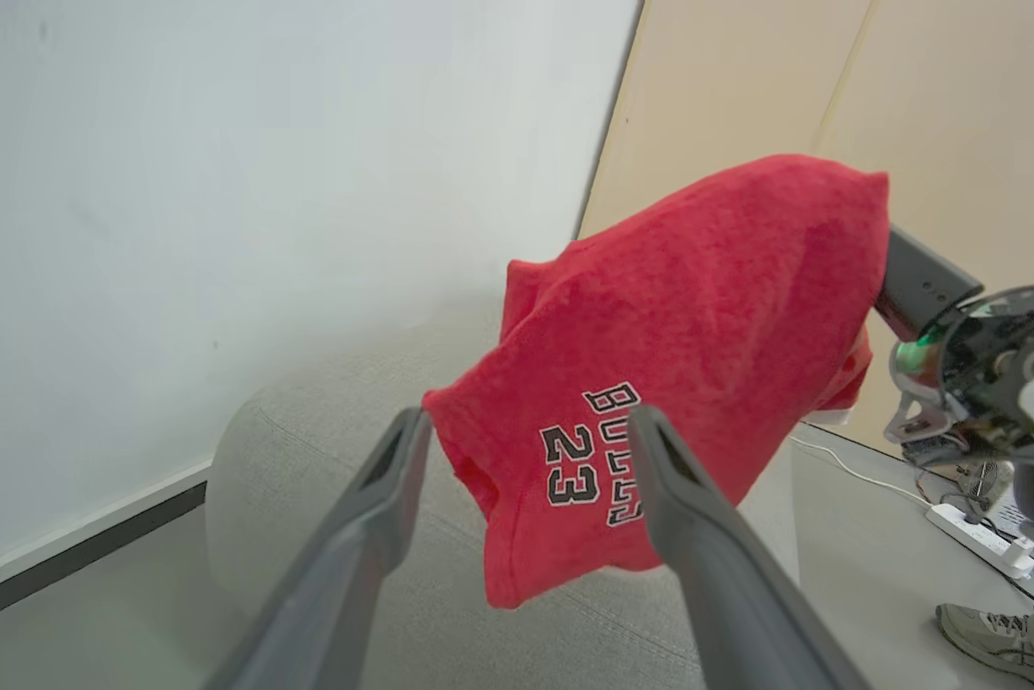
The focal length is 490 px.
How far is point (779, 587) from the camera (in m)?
0.063
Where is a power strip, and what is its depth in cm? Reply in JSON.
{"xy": [976, 530], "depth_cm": 103.6}
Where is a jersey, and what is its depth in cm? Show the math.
Position in the image: (678, 331)
Edge pixels: (454, 470), (879, 286)
Span in the image = sqrt((879 - 454)^2 + (470 - 286)^2) = 463 px
Physical span ≈ 18.1 cm
Depth = focal length * physical span / span in the image = 490 * 18.1 / 463 = 19.2 cm
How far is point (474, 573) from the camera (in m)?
0.363
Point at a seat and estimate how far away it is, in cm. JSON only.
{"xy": [305, 472], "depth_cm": 41.7}
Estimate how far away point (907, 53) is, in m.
1.042
